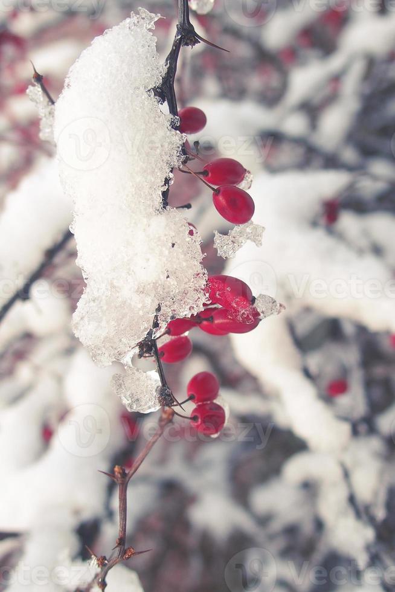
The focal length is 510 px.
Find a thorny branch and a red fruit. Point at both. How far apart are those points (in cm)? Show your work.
Thorny branch: pixel (148, 342), depth ~ 10.5 cm
Red fruit: pixel (232, 323), depth ~ 10.6 cm
Difference across the image ~ 1.8 cm
Depth difference = 10.6 - 10.5 = 0.1 cm
Straight-line distance = sqrt(difference across the image**2 + depth difference**2) = sqrt(1.8**2 + 0.1**2) = 1.8 cm
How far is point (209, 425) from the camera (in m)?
0.121
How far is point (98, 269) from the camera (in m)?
0.099
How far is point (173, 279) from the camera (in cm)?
9.9
